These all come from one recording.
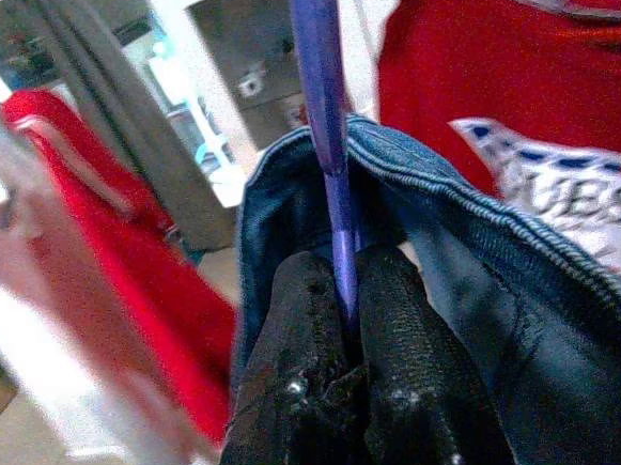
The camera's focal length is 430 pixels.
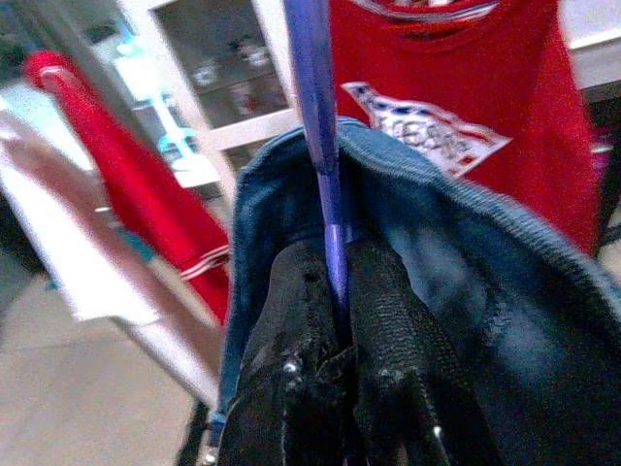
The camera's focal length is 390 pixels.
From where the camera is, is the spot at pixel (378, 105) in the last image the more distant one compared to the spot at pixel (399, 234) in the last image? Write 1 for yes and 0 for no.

1

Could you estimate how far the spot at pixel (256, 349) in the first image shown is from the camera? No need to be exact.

Maybe 0.07 m.

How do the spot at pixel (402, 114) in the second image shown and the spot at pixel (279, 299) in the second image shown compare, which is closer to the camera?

It looks like the spot at pixel (279, 299) in the second image shown is nearer.

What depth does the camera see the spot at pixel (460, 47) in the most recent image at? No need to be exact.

The spot at pixel (460, 47) in the most recent image sits about 0.41 m away.

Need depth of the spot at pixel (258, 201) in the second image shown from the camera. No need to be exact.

The camera is 0.12 m from the spot at pixel (258, 201) in the second image shown.

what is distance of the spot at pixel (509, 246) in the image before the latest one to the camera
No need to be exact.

0.08 m.

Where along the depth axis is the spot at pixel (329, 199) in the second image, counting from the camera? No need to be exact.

The depth is 0.08 m.

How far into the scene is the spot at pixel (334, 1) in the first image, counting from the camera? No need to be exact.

About 0.06 m from the camera.

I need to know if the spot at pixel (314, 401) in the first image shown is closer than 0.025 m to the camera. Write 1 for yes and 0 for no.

0

